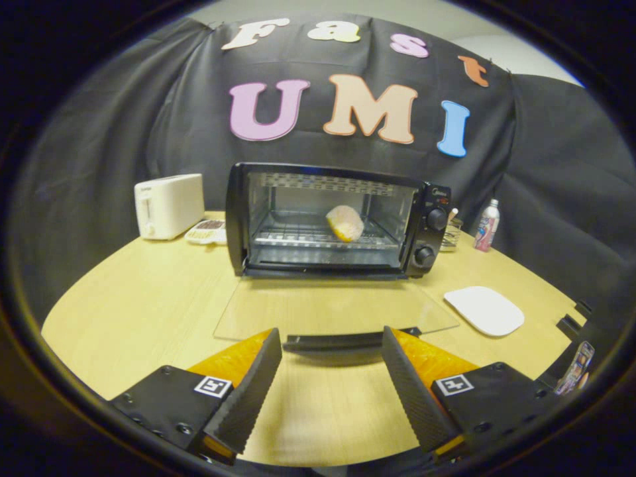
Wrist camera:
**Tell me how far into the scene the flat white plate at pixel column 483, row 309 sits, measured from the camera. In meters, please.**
0.270 metres, roughly.

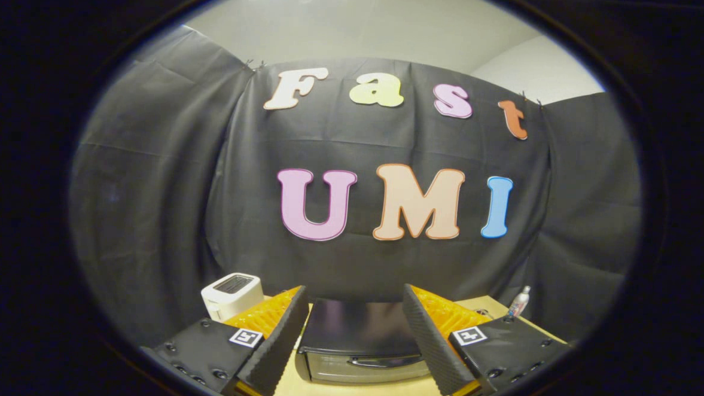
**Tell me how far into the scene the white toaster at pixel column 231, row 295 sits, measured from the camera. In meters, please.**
0.395 metres, roughly.

